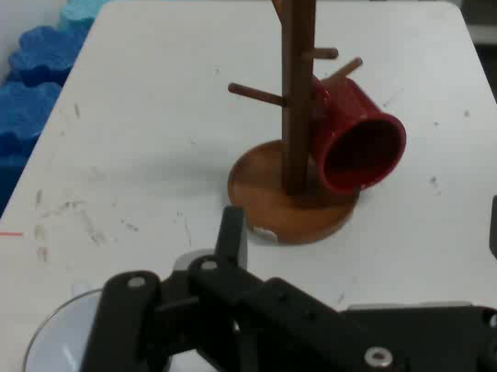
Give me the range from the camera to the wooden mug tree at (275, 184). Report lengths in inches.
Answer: approximately 24.2 in
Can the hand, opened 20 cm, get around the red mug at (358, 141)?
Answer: yes
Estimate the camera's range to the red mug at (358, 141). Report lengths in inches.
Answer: approximately 24.5 in
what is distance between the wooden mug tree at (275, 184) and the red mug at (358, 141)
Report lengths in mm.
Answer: approximately 105 mm
